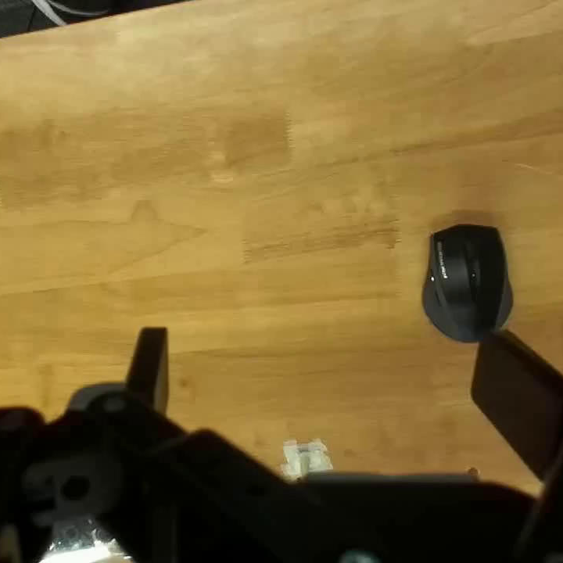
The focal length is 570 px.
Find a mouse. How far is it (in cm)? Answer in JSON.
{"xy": [466, 282], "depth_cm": 46.4}
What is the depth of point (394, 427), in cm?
54.6
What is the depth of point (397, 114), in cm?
47.1
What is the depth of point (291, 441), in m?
0.565
